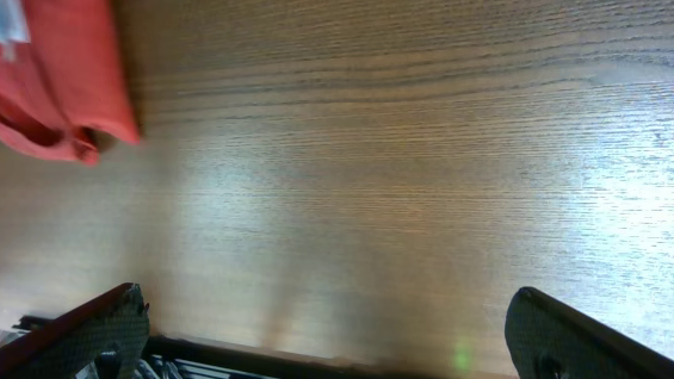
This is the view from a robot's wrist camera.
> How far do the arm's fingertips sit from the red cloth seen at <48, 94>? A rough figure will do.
30 centimeters.
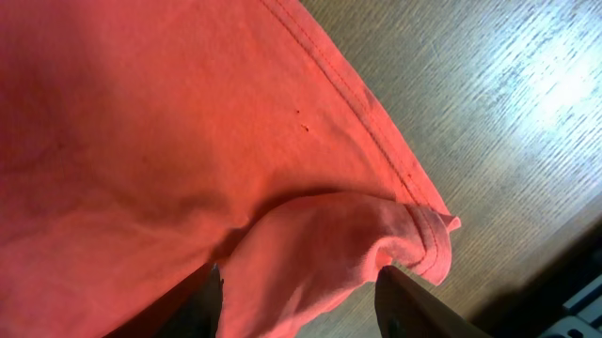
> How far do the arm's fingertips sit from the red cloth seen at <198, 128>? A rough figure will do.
13 centimeters.
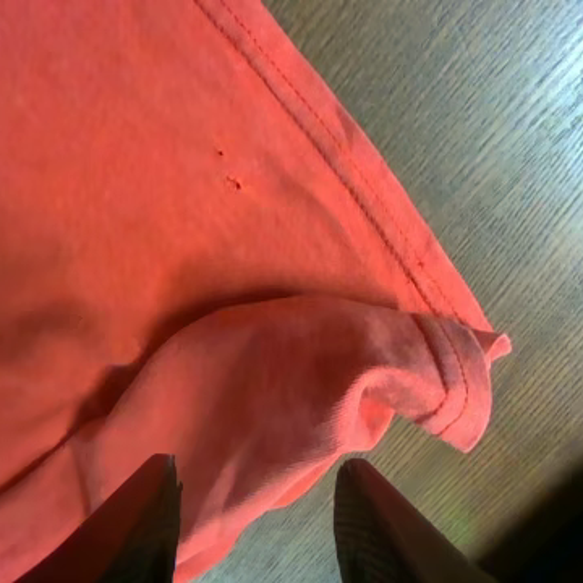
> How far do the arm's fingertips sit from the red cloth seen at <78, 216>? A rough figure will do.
13 centimeters.
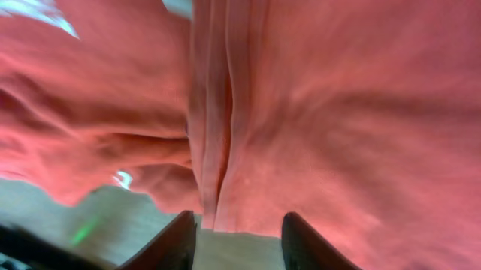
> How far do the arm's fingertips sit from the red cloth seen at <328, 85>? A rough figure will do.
8 centimeters.
